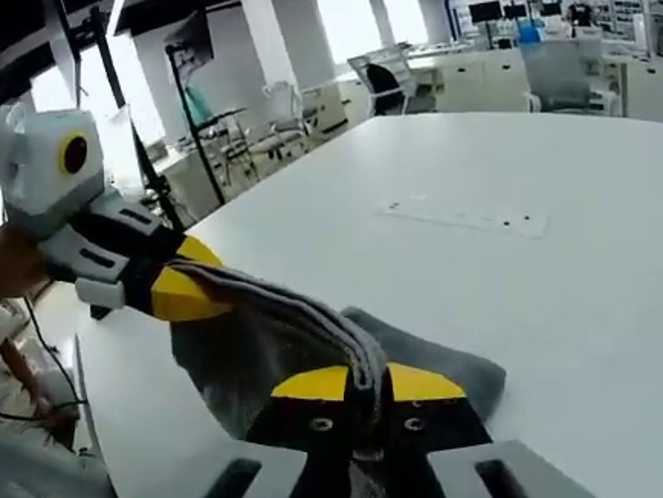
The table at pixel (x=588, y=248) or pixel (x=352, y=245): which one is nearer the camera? table at pixel (x=588, y=248)
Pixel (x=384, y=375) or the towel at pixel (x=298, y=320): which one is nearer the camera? pixel (x=384, y=375)
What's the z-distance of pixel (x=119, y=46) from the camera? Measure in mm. 3369
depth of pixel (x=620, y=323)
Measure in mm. 212
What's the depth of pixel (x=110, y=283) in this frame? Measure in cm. 15.3
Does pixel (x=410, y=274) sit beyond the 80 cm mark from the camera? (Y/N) N
